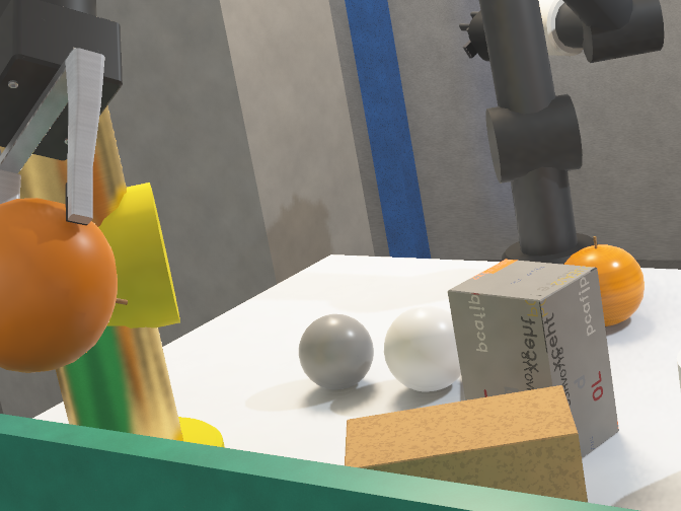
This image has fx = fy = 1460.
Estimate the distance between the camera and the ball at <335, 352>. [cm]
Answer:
Roughly 114.6 centimeters
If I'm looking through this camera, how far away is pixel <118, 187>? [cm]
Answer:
Roughly 97.5 centimeters
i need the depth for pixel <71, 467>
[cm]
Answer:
Roughly 75.4 centimeters
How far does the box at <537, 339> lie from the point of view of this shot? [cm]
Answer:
Roughly 94.4 centimeters
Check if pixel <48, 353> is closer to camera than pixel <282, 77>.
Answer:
Yes
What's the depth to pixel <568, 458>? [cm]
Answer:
Roughly 83.0 centimeters
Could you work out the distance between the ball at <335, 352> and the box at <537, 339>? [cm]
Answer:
Roughly 24.3 centimeters
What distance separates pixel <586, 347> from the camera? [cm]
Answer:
Roughly 97.3 centimeters
